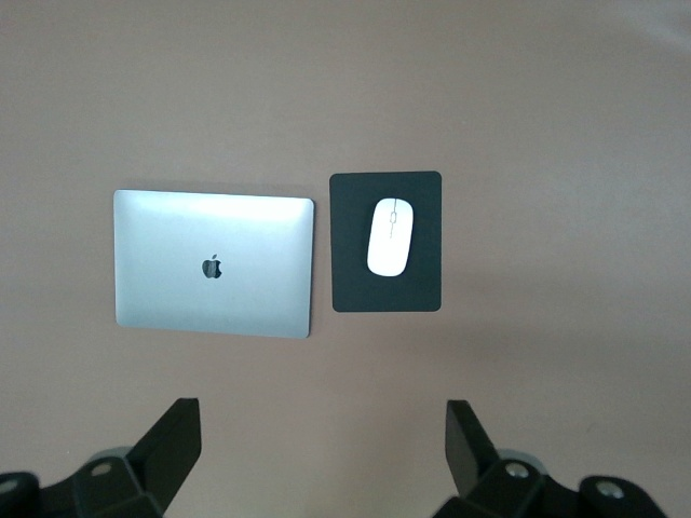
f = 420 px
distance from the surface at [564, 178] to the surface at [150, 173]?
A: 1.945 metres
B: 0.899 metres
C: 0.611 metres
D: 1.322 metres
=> C
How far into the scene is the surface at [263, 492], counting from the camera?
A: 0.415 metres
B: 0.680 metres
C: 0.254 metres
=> B
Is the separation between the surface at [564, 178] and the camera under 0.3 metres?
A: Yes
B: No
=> B
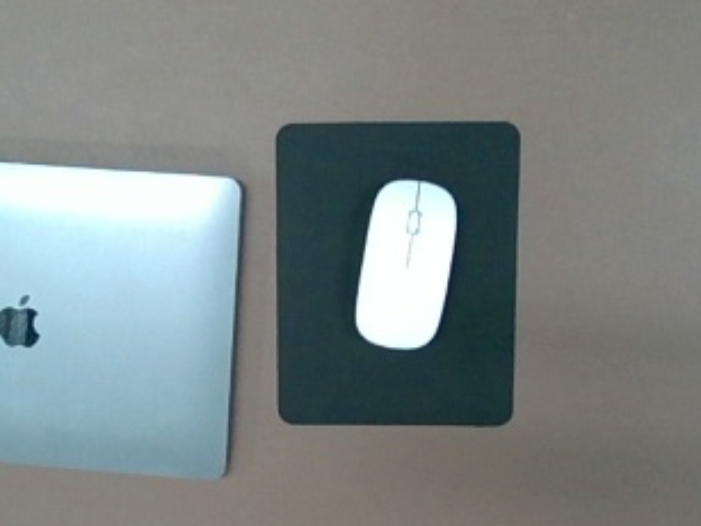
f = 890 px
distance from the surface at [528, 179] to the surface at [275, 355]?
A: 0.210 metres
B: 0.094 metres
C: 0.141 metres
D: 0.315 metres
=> A
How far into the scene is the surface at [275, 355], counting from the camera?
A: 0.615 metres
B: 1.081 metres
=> A
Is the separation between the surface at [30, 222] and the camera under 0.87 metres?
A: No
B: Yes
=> B
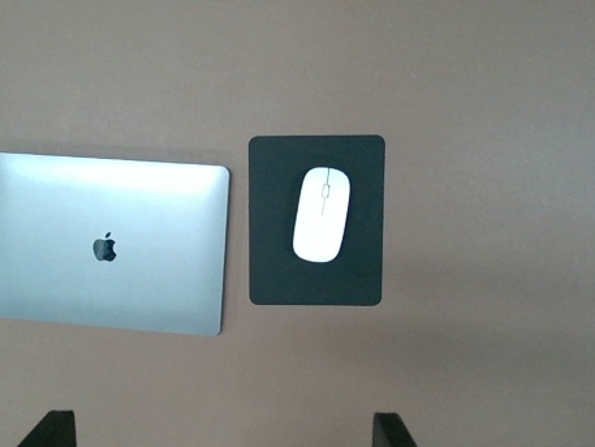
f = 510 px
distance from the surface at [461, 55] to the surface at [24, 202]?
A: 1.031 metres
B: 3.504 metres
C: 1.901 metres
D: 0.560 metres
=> D
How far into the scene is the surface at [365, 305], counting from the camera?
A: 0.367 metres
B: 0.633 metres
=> B
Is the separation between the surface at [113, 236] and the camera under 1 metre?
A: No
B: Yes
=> B
